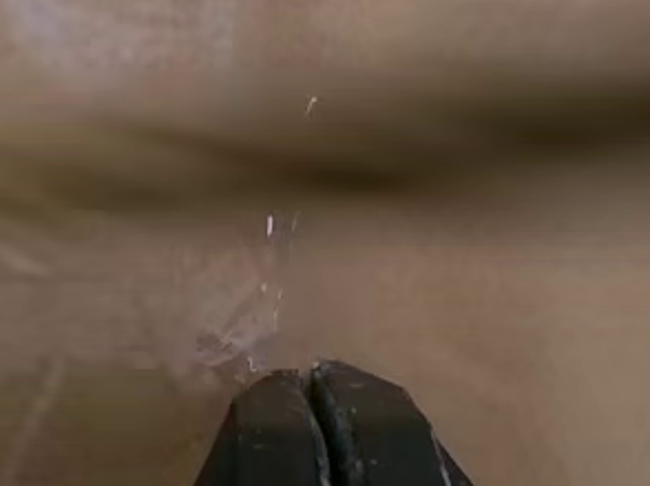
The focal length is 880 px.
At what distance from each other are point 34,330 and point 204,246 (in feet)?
0.073

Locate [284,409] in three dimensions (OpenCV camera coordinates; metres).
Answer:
(-0.004, 0.016, 0.081)

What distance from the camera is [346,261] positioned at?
0.354ft

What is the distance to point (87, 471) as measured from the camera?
0.091 m

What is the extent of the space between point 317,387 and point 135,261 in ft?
0.091

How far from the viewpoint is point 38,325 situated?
0.306ft

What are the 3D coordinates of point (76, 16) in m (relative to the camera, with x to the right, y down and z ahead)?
(-0.029, -0.026, 0.099)

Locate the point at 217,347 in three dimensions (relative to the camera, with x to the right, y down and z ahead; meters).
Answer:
(-0.013, 0.012, 0.100)

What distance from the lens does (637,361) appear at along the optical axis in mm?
117

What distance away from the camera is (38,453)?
3.53 inches

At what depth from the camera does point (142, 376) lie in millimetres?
96

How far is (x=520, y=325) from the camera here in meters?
0.113

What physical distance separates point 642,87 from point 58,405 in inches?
3.81

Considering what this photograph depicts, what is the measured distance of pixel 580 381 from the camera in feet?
0.372

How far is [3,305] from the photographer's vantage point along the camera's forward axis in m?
0.092
